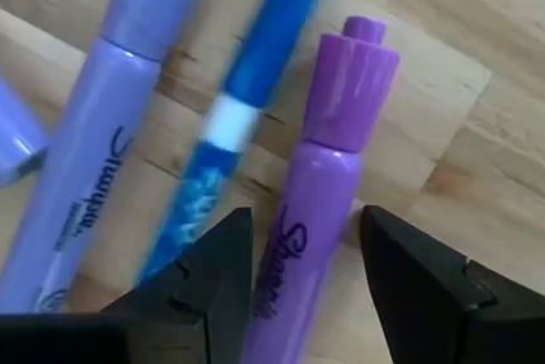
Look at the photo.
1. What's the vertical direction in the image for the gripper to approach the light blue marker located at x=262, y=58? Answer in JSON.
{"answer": "up"}
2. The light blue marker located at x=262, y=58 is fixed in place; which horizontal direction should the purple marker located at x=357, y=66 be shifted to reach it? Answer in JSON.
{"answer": "left"}
